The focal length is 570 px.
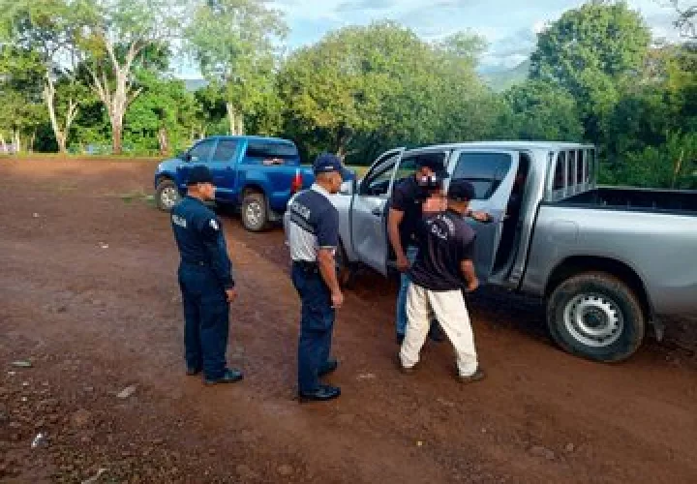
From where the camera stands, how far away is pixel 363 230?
253 inches

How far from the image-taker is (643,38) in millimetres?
48438

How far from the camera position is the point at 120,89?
30562 millimetres

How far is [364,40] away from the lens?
3325 centimetres

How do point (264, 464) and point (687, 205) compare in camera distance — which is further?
point (687, 205)

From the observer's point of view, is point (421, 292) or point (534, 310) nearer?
point (421, 292)

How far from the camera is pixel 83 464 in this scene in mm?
3463

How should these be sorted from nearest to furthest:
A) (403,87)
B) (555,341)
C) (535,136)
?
(555,341) → (535,136) → (403,87)

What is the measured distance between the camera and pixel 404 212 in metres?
4.82

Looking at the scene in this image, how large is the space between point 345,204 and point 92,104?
101ft

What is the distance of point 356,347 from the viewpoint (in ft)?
17.3

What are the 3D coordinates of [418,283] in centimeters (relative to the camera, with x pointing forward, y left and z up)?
(439, -54, -32)

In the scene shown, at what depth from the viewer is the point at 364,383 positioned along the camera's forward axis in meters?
4.54

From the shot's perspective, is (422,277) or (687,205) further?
(687,205)

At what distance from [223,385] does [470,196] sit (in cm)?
240

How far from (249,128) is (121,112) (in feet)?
27.6

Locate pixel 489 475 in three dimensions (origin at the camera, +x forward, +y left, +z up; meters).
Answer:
(3.38, -0.83, -1.38)

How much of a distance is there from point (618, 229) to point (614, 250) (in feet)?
0.56

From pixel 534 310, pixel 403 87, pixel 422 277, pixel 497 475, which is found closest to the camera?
pixel 497 475

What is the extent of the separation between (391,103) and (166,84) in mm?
13293

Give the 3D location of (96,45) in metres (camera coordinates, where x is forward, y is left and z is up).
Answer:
(28.95, 12.76, 9.92)

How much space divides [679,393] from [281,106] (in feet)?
101

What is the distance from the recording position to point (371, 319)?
6035 mm
